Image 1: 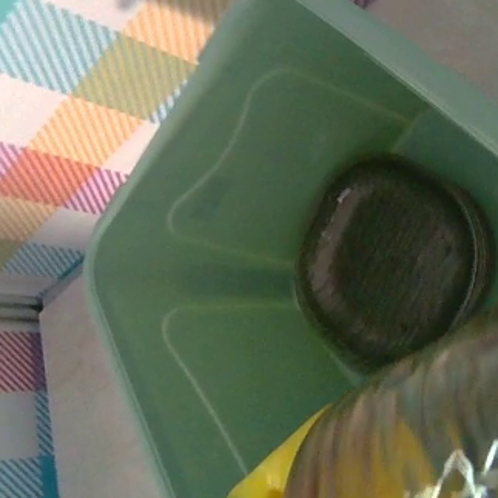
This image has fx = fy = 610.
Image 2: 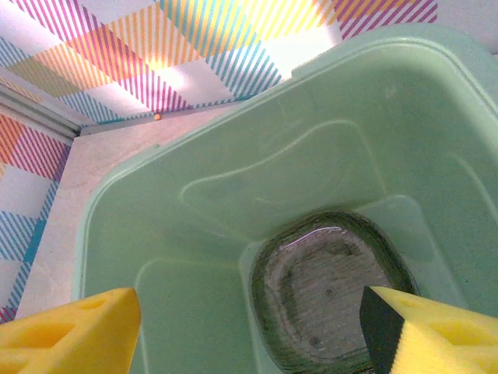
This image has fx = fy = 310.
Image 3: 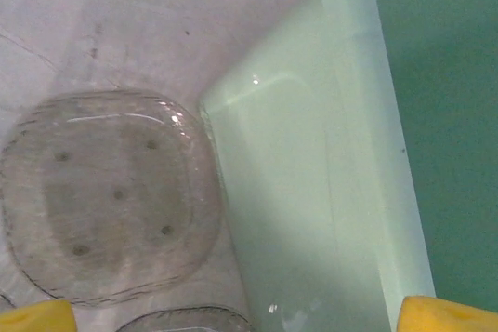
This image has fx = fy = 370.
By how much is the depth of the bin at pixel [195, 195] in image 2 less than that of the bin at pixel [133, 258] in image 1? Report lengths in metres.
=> 0.170
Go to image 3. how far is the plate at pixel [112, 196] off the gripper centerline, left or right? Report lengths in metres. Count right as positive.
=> -0.087
